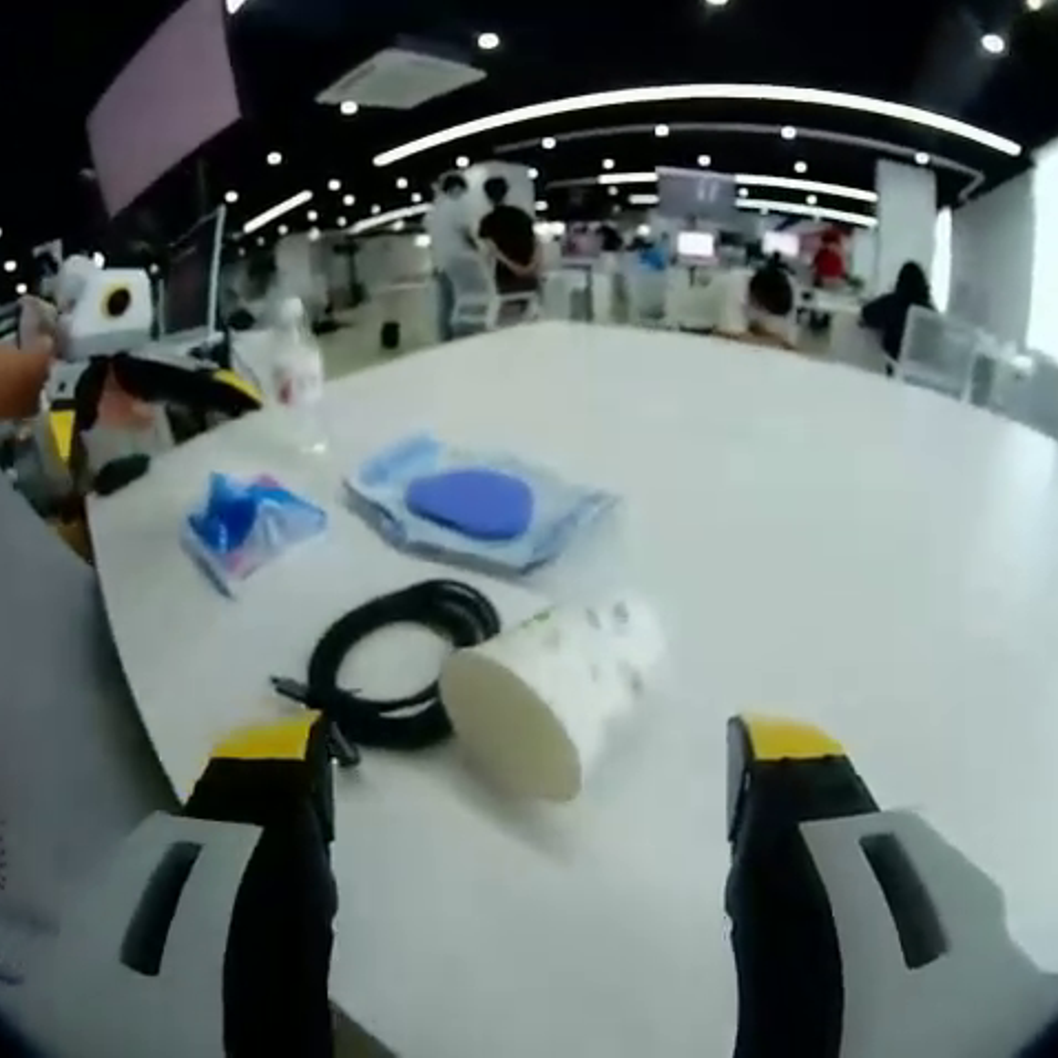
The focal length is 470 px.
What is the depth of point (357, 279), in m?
4.854
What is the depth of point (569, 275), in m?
3.543
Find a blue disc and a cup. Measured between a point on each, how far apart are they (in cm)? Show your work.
Blue disc: at (481, 503), depth: about 35.7 cm
Cup: at (536, 698), depth: about 14.3 cm
Difference across the image: about 7.8 cm
Depth difference = 35.7 - 14.3 = 21.4 cm
Distance = sqrt(difference across the image^2 + depth difference^2) = sqrt(7.8^2 + 21.4^2) = 22.8 cm
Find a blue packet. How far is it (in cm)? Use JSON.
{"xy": [251, 521], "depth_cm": 31.0}
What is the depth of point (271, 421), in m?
0.636
